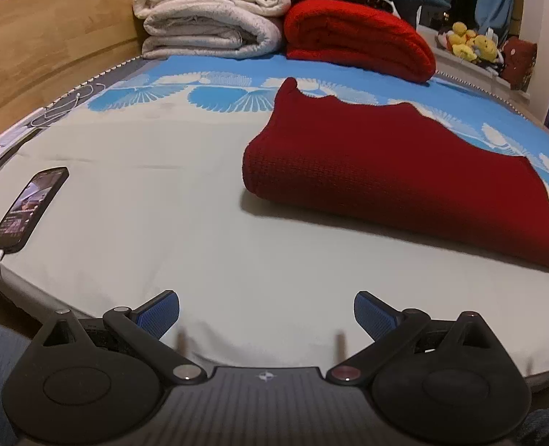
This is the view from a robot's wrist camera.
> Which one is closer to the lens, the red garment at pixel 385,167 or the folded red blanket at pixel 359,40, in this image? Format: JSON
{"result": "red garment"}
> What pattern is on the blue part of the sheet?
It has large fan-like or floral shapes in white and lighter blue.
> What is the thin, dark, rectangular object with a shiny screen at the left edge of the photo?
A smartphone
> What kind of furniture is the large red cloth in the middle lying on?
It is lying on a bed.
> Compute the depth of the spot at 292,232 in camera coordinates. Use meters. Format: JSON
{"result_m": 0.252}
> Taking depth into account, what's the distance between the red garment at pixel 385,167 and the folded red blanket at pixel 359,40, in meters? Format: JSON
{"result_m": 0.790}
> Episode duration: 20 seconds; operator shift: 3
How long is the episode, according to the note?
The episode lasts 20 seconds.
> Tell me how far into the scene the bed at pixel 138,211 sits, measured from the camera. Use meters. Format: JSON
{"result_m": 0.262}
